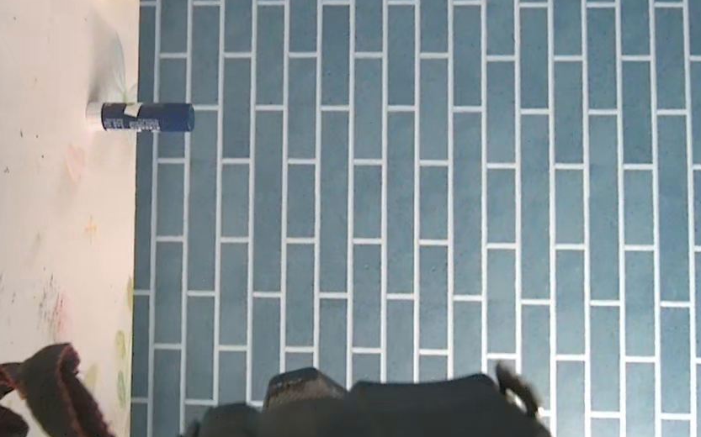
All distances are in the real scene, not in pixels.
The spot at pixel (497, 13) lies at a distance from the spot at pixel (252, 238) of about 39.8 centimetres.
The spot at pixel (422, 357) lies at a distance from the spot at pixel (639, 4) of about 48.7 centimetres.
In this image, the spot at pixel (497, 13) is behind the spot at pixel (45, 212) by roughly 25.0 centimetres.
As far as I can tell, the spot at pixel (422, 357) is 69.5 centimetres from the camera.
